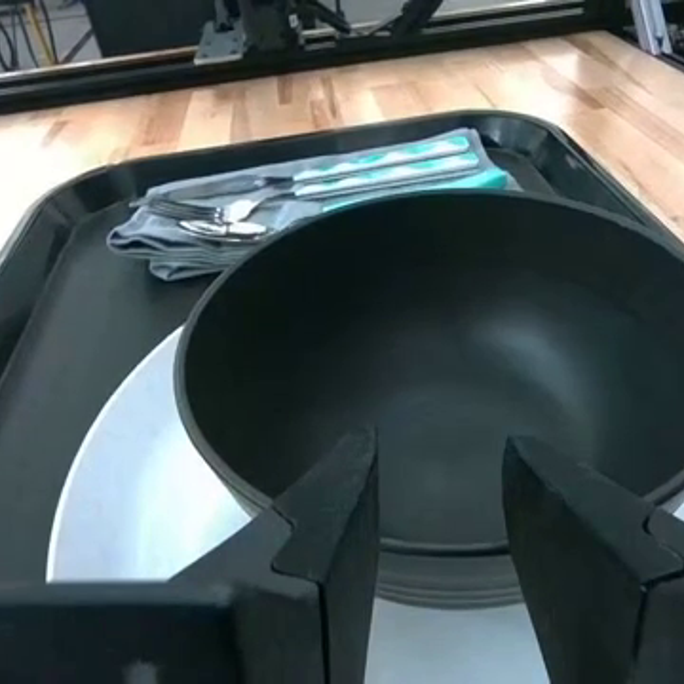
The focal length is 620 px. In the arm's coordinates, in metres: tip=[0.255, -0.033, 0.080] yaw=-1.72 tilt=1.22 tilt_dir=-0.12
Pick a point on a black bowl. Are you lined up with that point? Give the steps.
Black bowl: at (458, 380)
Where the gripper would land, going straight down: (448, 584)
Offset right in the picture ≈ 0.011 m
Offset up in the picture ≈ 0.103 m
Picture right, in the arm's axes = (cos(yaw), sin(yaw)) = (cos(-1.72), sin(-1.72)) = (-0.149, -0.989)
Picture up, in the arm's axes = (-sin(yaw), cos(yaw)) = (0.989, -0.149)
Move = offset right * picture right + offset up * picture up = 0.011 * (-0.149, -0.989) + 0.103 * (0.989, -0.149) = (0.100, -0.026) m
New position = tip + move = (0.255, -0.033) + (0.100, -0.026) = (0.355, -0.059) m
Distance to move = sqrt(0.100^2 + (-0.026)^2) = 0.103 m
Lined up (within 0.02 m)? 0.103 >= 0.02, so no
